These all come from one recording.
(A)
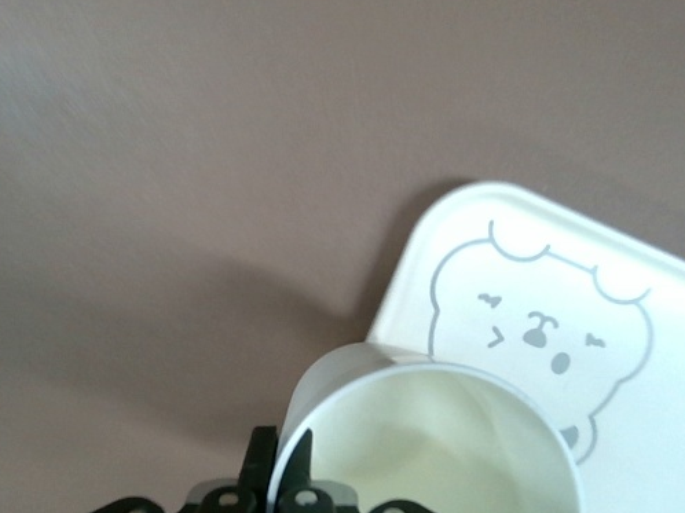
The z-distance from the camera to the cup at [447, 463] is 18 centimeters.
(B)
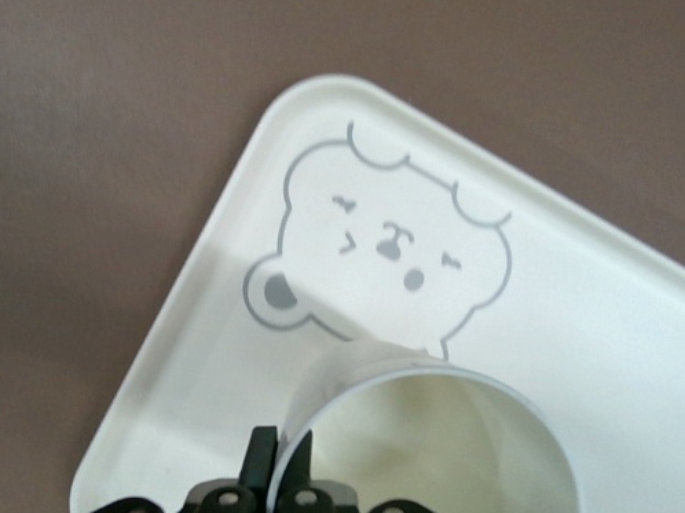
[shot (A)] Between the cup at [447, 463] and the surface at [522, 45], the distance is 16 centimeters.
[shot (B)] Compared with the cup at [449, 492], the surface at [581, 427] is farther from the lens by 6 centimeters.
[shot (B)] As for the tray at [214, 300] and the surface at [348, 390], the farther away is the tray at [214, 300].
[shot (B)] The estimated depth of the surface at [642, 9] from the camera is 24 centimeters.
